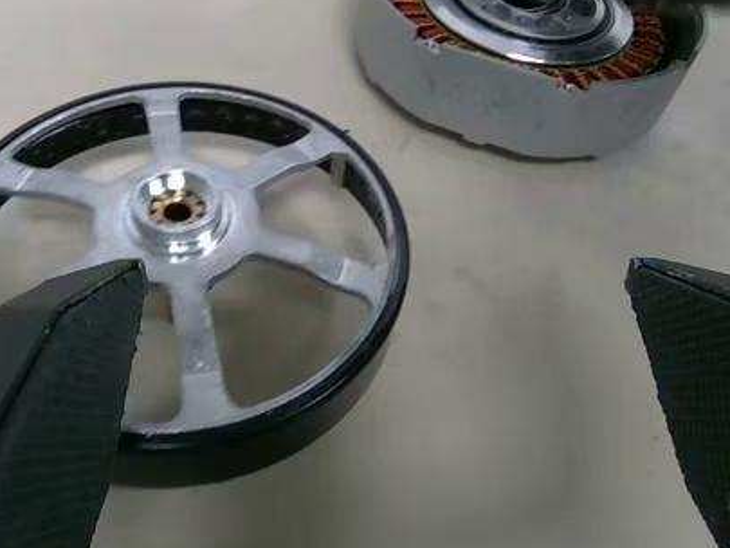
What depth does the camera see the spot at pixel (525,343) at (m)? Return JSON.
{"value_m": 0.14}
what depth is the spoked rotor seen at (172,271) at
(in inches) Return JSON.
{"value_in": 5}
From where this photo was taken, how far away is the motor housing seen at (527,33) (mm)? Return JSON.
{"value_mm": 175}
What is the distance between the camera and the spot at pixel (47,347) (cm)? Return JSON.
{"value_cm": 7}
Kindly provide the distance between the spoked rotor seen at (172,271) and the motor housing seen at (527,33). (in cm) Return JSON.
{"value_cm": 11}
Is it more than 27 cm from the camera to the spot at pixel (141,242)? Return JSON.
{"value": false}
